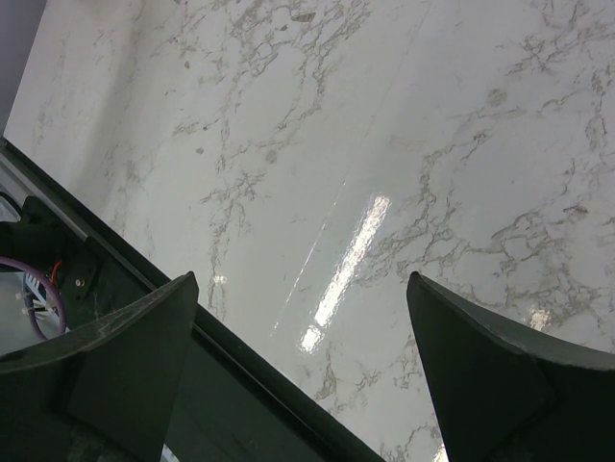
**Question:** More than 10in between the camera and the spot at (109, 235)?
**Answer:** yes

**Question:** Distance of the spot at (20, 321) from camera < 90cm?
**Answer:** yes

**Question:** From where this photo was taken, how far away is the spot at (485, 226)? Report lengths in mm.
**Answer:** 268mm

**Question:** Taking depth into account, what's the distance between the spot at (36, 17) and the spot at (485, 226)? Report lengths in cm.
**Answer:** 73.1cm

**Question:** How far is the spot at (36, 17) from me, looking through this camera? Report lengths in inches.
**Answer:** 23.4in

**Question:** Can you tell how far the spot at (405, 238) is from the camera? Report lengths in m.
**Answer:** 0.294m

